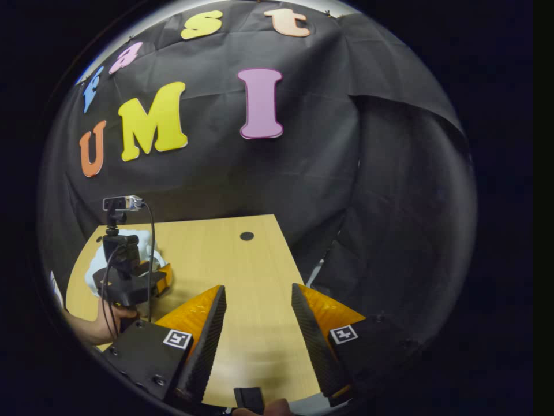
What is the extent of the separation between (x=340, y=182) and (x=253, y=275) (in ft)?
2.069

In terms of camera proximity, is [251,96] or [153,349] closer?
[153,349]

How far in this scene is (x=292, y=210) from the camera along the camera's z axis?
900mm

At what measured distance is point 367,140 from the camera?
0.750 meters

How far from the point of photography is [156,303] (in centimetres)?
40.7

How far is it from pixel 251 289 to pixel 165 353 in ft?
1.634

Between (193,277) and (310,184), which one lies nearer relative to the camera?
(193,277)

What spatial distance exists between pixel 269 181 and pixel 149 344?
78.4cm

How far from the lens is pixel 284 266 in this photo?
0.597 meters

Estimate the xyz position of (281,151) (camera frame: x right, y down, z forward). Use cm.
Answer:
(2.3, -26.7, 75.3)

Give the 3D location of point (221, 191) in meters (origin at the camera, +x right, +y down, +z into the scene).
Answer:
(-0.234, -0.084, 0.784)

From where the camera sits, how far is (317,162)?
31.91 inches

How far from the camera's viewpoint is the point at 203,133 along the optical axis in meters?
0.652

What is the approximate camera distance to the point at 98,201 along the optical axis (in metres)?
0.594

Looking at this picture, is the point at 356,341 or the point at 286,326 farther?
the point at 286,326

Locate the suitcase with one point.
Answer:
(141, 242)

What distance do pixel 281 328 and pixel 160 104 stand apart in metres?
0.959

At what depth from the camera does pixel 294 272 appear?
57.5 cm
